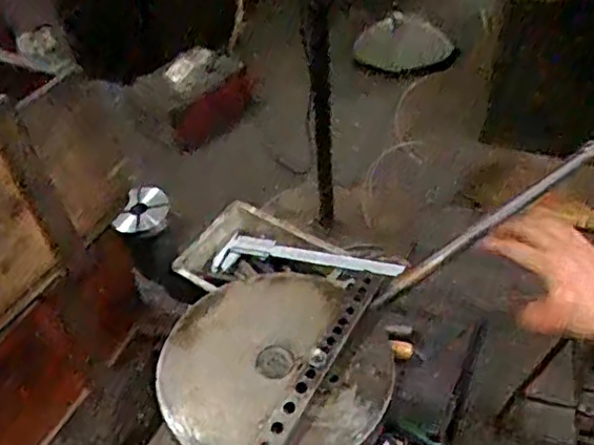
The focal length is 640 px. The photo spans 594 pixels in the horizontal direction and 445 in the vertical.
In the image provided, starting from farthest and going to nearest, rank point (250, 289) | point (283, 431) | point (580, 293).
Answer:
point (250, 289) → point (580, 293) → point (283, 431)

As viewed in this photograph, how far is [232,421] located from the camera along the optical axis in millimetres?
483

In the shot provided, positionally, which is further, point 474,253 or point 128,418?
point 128,418

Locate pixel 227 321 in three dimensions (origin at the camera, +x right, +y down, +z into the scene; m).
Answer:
(-0.061, 0.087, 0.557)

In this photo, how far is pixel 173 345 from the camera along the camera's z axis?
0.533 metres

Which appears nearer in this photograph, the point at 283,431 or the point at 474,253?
the point at 283,431

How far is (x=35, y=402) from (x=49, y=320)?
7.8cm

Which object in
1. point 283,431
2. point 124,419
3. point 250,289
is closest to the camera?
point 283,431

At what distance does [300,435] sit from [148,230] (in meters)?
0.348

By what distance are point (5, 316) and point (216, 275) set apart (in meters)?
0.269

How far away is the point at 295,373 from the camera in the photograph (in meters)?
0.508

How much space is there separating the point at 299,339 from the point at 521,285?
23.3 cm

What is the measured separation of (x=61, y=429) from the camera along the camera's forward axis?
620 mm

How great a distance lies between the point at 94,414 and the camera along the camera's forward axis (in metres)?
0.636

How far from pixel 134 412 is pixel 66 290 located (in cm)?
14.6

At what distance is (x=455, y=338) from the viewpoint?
712mm

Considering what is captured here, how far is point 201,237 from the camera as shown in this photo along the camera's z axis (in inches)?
30.76

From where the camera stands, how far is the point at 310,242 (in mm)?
745

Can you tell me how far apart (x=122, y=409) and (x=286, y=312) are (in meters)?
0.233

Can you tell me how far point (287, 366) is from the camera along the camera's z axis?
1.689 ft

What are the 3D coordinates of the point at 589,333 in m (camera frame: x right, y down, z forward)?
(0.239, 0.091, 0.516)

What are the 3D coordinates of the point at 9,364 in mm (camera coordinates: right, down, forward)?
(-273, 135, 607)
